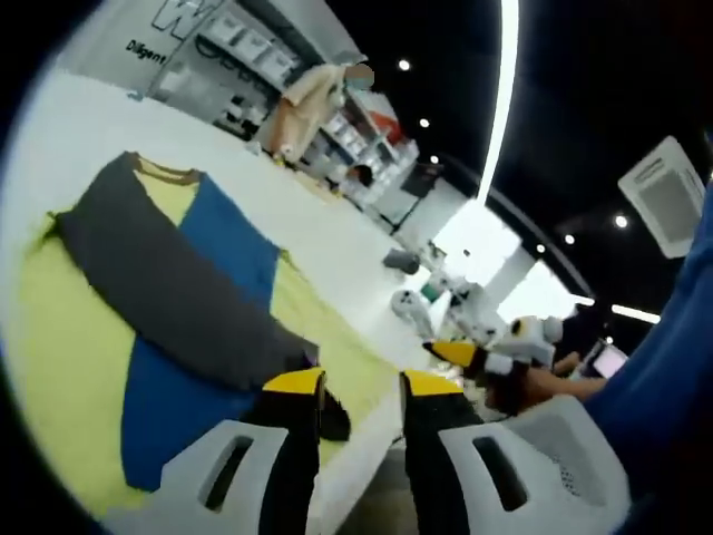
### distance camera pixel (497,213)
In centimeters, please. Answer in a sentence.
Pixel (497,213) has a depth from the camera of 438.2 centimeters.

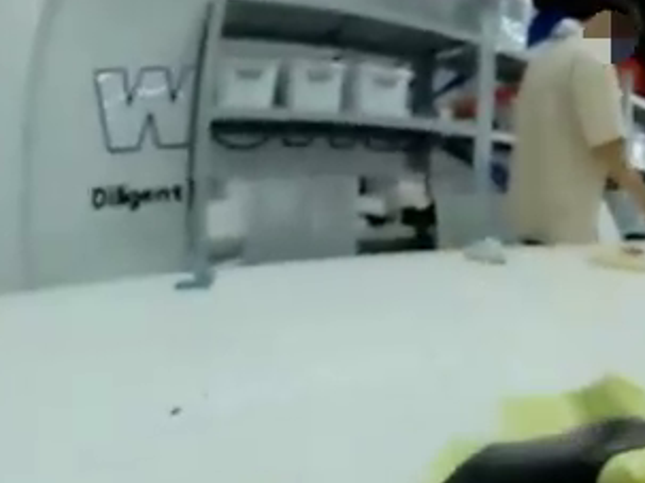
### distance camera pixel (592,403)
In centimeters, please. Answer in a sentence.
Pixel (592,403) has a depth from the camera of 23.4 centimeters.

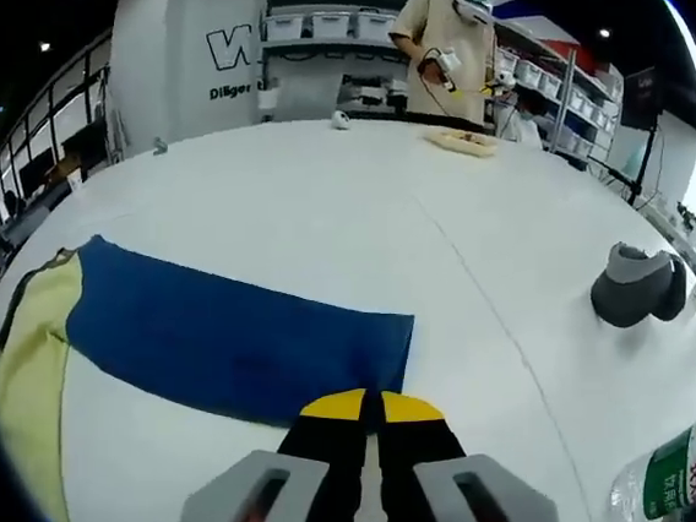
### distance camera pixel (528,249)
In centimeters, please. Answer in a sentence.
Pixel (528,249) has a depth from the camera of 25.4 centimeters.

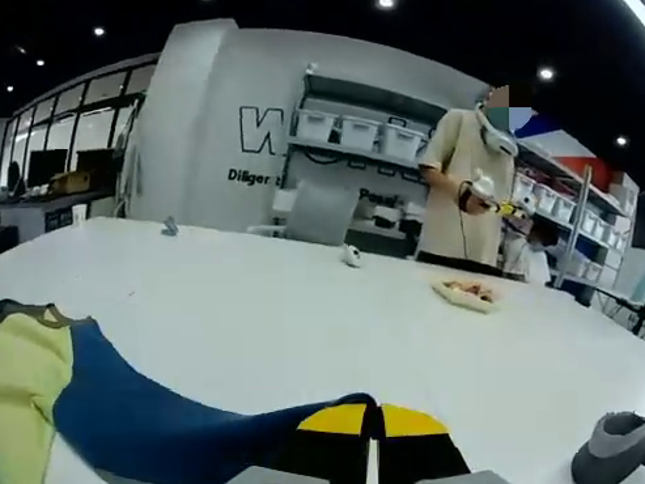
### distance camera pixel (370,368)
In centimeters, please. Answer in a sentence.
Pixel (370,368) has a depth from the camera of 34.3 centimeters.

